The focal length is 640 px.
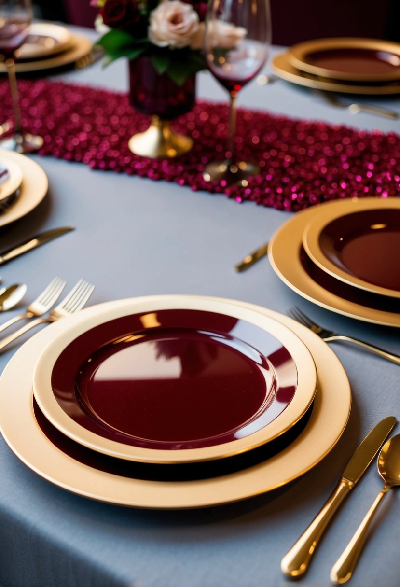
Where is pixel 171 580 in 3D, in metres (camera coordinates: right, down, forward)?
(-0.02, 0.19, 0.43)

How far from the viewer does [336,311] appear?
0.69 metres

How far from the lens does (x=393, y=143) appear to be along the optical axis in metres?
1.13

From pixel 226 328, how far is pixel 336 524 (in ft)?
0.74

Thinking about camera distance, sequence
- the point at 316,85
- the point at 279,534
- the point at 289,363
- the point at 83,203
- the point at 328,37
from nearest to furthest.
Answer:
1. the point at 279,534
2. the point at 289,363
3. the point at 83,203
4. the point at 316,85
5. the point at 328,37

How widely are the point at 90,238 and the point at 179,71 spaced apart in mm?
347

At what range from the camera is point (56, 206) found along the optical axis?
983mm

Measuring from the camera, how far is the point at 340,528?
466 mm

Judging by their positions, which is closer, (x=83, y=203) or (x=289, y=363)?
(x=289, y=363)

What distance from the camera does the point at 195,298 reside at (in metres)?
0.67

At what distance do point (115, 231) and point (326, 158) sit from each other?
0.41m

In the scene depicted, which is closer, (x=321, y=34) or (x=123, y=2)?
(x=123, y=2)

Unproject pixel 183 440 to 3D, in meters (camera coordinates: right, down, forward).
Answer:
(-0.01, 0.12, 0.51)

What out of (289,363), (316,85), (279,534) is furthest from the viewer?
(316,85)

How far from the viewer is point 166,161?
1098 millimetres

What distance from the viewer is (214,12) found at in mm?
953

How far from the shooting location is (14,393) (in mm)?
553

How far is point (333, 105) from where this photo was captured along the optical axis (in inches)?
52.8

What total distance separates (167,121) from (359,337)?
61cm

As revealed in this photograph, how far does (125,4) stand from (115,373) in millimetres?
671

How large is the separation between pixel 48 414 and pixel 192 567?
0.52 ft

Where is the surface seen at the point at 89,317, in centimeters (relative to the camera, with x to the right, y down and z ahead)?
(-11, 2, 64)

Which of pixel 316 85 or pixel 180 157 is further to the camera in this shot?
pixel 316 85
